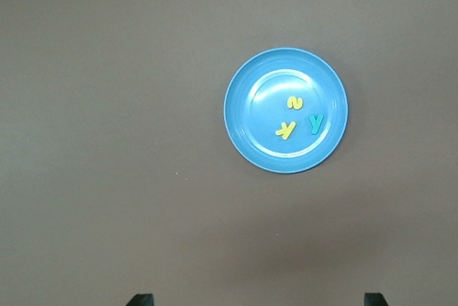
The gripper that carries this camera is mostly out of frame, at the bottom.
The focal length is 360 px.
How far am I from the blue plate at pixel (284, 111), measured at the fingertips, in mm?
Answer: 445mm.
